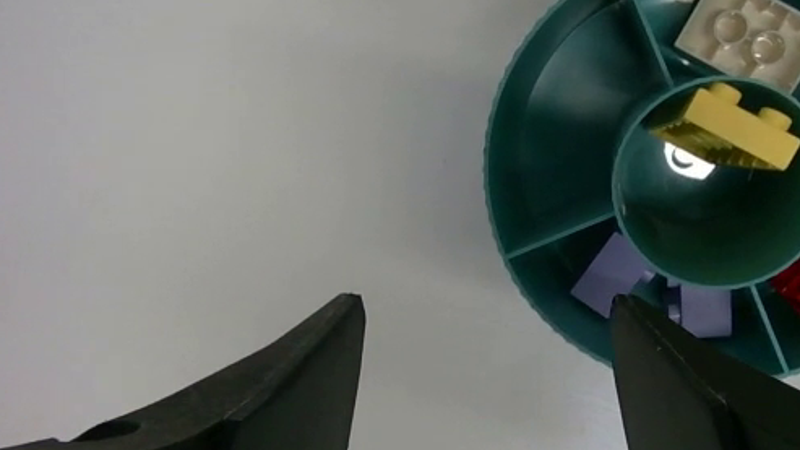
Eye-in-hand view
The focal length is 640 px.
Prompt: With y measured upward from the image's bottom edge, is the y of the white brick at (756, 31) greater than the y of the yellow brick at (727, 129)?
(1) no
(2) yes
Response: 2

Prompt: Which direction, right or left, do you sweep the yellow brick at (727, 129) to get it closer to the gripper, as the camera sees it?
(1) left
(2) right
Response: 1

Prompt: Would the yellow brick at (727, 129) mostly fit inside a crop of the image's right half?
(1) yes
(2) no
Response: 1

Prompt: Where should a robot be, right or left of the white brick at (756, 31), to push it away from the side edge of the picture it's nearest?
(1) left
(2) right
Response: 2

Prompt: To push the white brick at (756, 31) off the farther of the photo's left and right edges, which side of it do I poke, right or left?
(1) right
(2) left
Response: 1

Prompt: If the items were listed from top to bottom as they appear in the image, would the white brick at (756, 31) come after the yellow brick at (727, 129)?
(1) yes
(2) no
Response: 2

